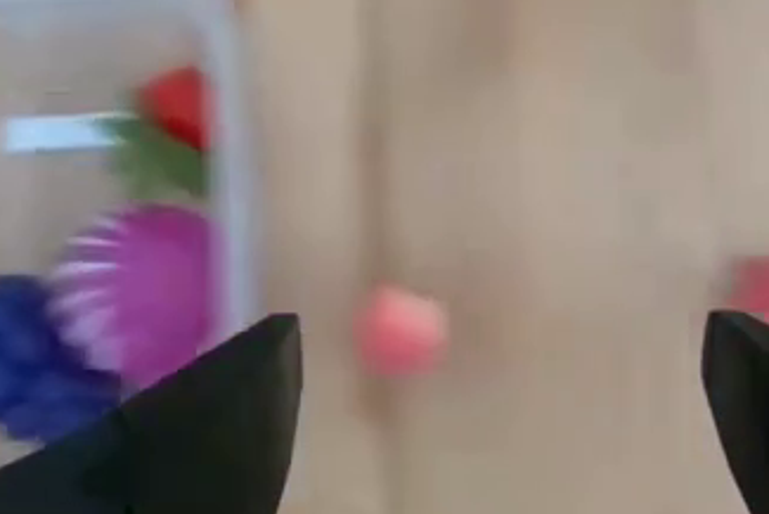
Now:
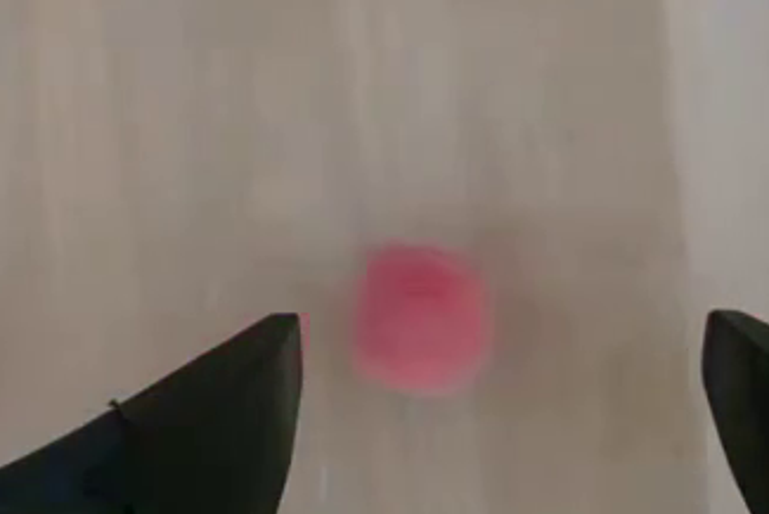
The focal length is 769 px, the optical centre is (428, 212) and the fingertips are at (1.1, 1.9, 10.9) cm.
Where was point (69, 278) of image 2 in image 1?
[546, 275]
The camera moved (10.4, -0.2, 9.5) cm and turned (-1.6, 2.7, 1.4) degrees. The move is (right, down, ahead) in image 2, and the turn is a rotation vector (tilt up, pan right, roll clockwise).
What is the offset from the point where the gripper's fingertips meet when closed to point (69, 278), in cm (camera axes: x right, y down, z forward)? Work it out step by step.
Same point in image 1: (546, 275)
Lens distortion: small
Without the rotation = (546, 275) rotated by (1.6, -2.7, -1.4) degrees = (510, 251)
Parallax in x = 510 - 69 = 441 px
Pixels from centre = 510 - 428 = 82 px
Depth = (focal length * move right - pixels from centre * move ahead) / parallax = (769 * 10.4 - 82 * 9.5) / 441 = (7997.6 - 779) / 441 = 7218.6 / 441 = 16.4 cm
Right of the camera = (x - centre x) * depth / focal length = (69 - 428) * 16.4 / 769 = -7.7 cm
Down from the camera = (y - centre y) * depth / focal length = (278 - 212) * 16.4 / 769 = 1.4 cm
From the fingertips = (right, down, depth) - fingertips = (-7.7, 1.4, 16.4) - (1.1, 1.9, 10.9) = (-8.8, -0.5, 5.5) cm
If I closed now, would that point be between the fingertips? no
